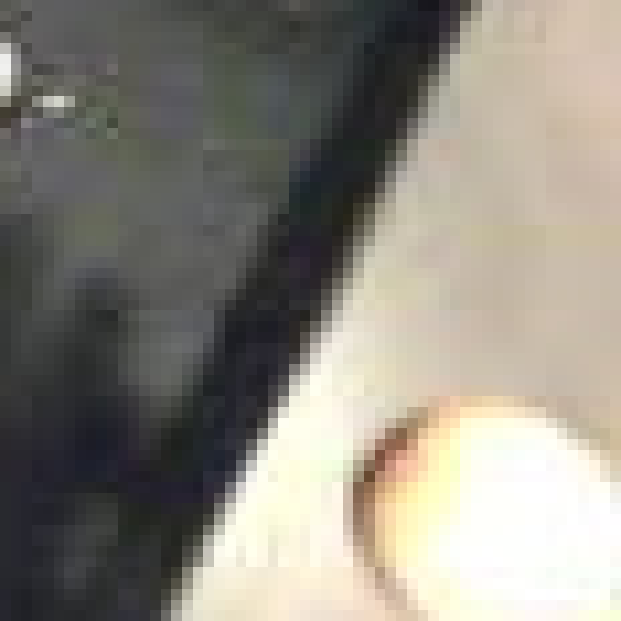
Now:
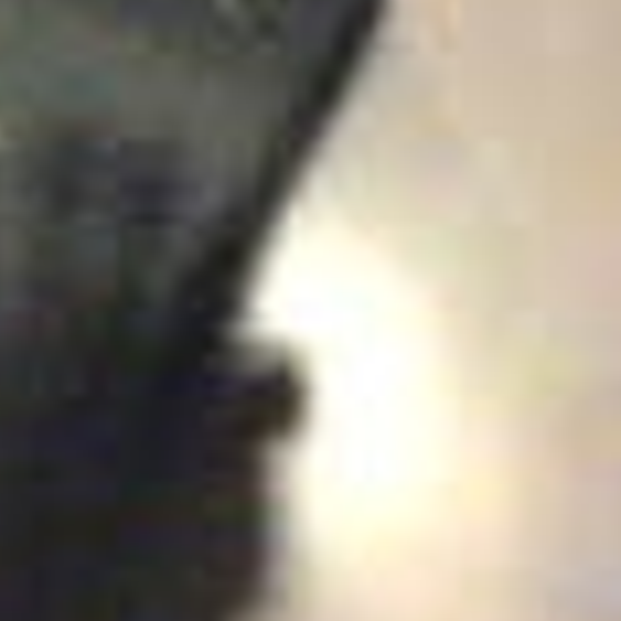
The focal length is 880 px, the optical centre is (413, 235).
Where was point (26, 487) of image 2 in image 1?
[87, 447]
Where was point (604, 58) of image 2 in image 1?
[595, 76]
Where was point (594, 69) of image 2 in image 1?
[587, 84]
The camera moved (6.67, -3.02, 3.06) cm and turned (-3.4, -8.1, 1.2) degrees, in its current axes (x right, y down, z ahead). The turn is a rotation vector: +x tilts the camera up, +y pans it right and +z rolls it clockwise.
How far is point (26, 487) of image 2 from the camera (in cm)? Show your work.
In image 1: (87, 447)
Lens distortion: too large to triangulate
Estimated depth ~ 29.4 cm
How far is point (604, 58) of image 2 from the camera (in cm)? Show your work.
In image 1: (595, 76)
Lens distortion: small
With the camera's turn undone = (595, 76) rotated by (3.4, 8.1, -1.2) degrees = (729, 8)
Shift in x = 729 - 604 = 125 px
Pixels from centre = 729 - 413 = 316 px
Depth = (focal length * move right - pixels from centre * move ahead) / shift = (880 * 6.67 - 316 * 3.06) / 125 = (5869.6 - 966.96) / 125 = 4902.64 / 125 = 39.2 cm
